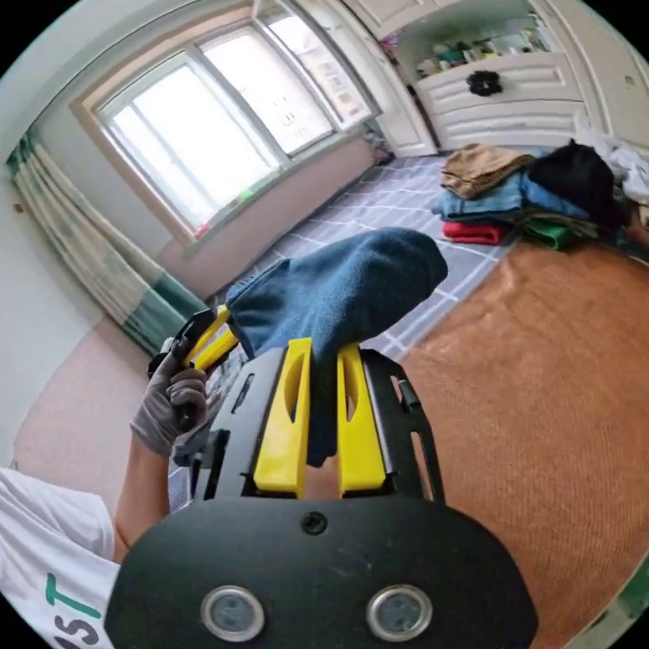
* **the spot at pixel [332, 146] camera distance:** 1.6 m
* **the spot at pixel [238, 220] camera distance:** 1.6 m
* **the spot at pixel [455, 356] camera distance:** 0.4 m
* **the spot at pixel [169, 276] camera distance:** 1.4 m
